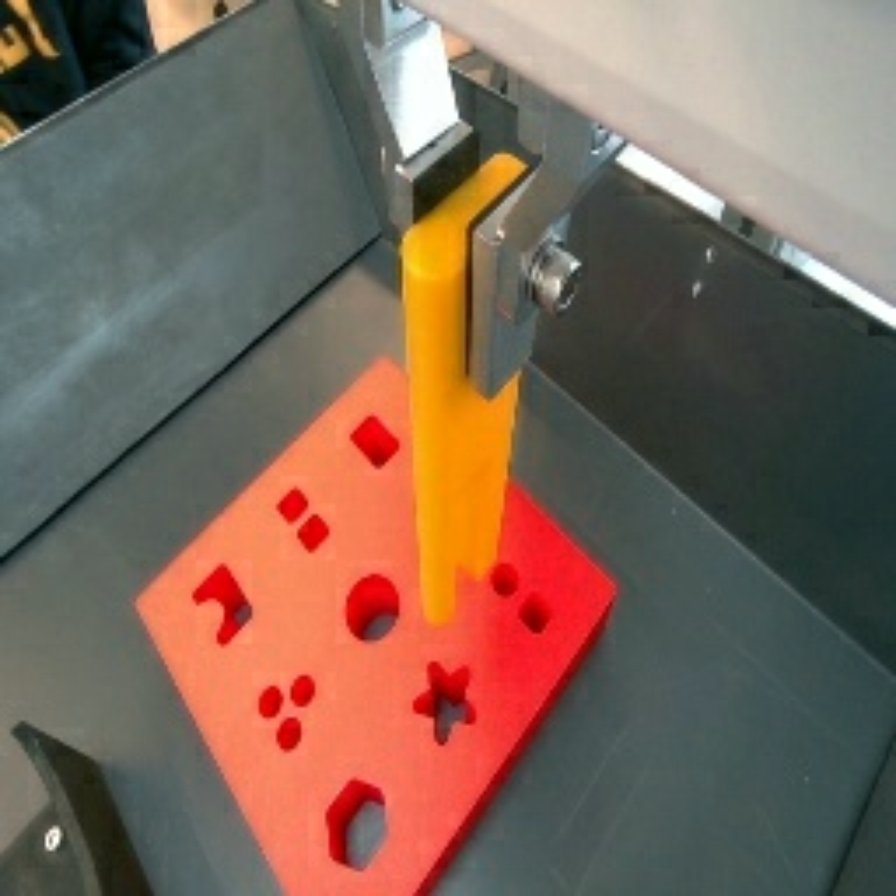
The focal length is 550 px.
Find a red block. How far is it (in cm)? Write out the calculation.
Location: (295, 631)
Opposite edges: (224, 511), (496, 783)
Size in pixels = √((496 − 224)² + (783 − 511)²) = 385 px
True size ≈ 23.2 cm
Distance from the camera = focal length × true size ÷ size in pixels = 550 × 23.2 ÷ 385 = 33.1 cm
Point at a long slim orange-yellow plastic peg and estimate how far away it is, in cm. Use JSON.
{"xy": [463, 439], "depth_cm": 16.7}
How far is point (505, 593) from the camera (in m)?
0.375
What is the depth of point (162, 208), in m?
0.480
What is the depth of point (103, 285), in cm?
46.1
